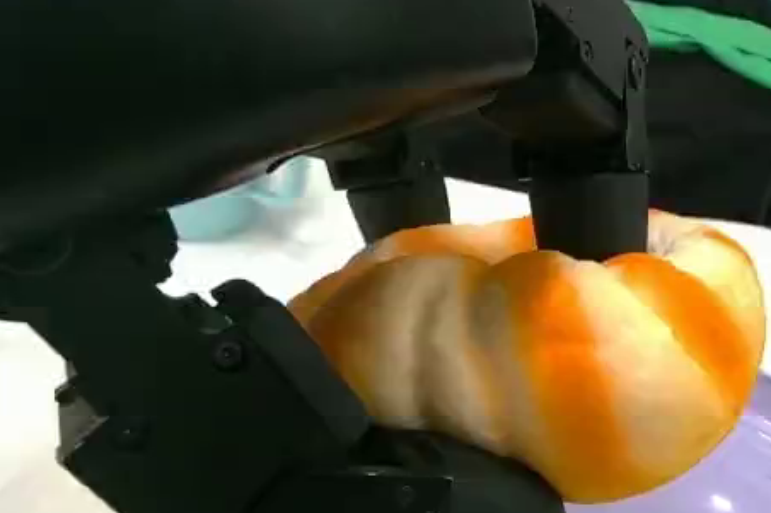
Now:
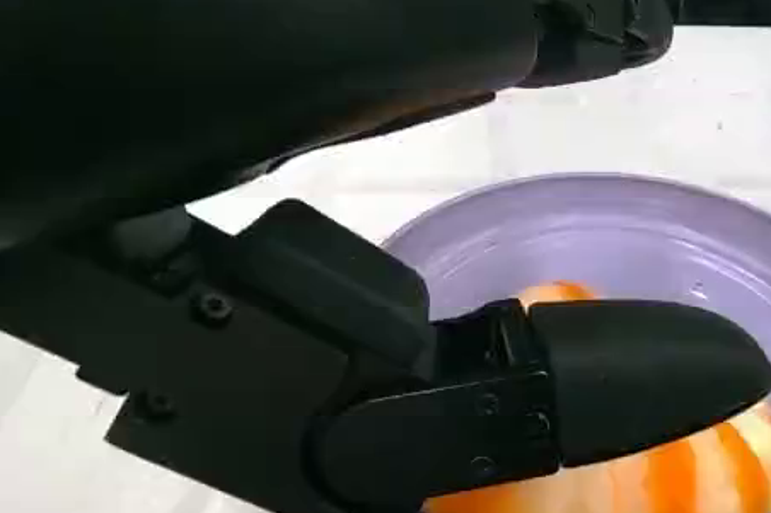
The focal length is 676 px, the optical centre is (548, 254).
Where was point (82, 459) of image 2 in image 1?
hidden
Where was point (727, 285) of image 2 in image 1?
out of view
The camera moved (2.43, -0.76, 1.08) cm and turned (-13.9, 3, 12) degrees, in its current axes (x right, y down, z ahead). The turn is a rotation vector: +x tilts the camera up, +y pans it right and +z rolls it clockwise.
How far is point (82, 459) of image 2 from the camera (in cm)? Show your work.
Same point in image 1: hidden, so can't triangulate
Depth by eye ≈ 20.4 cm
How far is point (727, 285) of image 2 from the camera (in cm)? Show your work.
Same point in image 1: out of view, so can't triangulate
Depth by eye ≈ 27.5 cm
